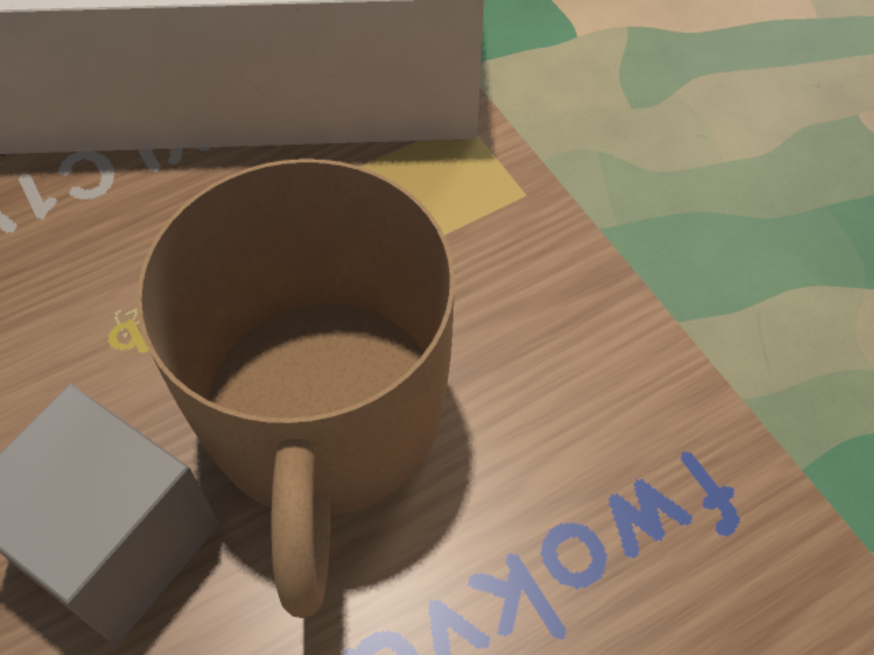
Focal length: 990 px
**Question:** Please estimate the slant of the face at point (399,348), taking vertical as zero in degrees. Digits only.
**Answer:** 90

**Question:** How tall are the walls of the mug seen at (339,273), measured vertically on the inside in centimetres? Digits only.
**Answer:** 6.9

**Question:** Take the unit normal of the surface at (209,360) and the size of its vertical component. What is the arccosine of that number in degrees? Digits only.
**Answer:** 84

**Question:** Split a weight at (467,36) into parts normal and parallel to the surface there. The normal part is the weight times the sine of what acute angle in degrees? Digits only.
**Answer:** 0

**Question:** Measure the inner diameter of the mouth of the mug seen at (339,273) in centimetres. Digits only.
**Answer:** 8.0

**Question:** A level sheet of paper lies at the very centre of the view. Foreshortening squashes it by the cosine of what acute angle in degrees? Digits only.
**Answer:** 31

